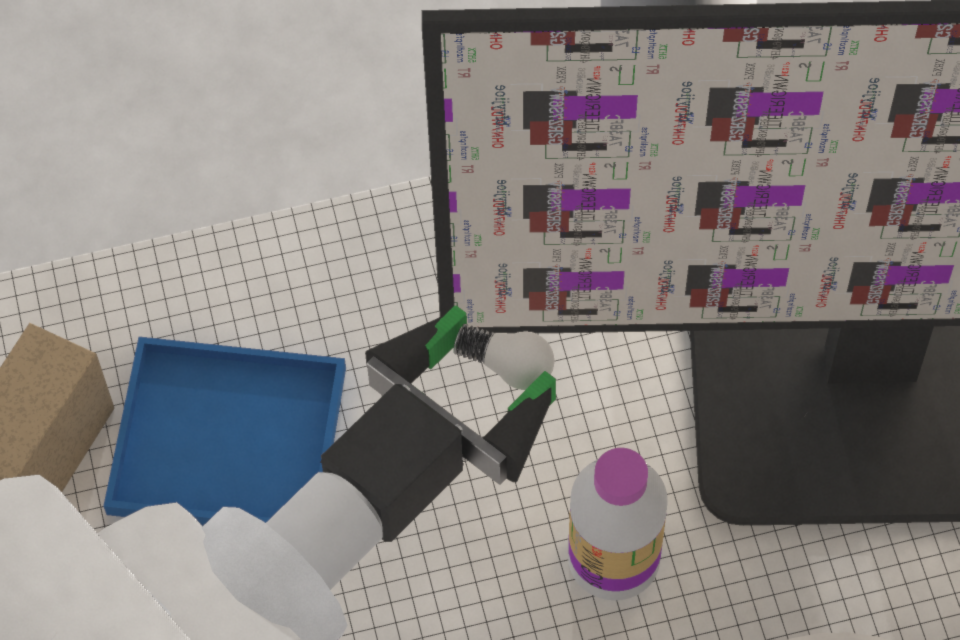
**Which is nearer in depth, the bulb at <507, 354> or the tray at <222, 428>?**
the bulb

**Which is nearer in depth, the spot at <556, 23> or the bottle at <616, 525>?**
the spot at <556, 23>

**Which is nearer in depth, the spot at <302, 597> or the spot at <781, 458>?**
the spot at <302, 597>

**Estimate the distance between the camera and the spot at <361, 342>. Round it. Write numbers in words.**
one hundred sixty-one centimetres

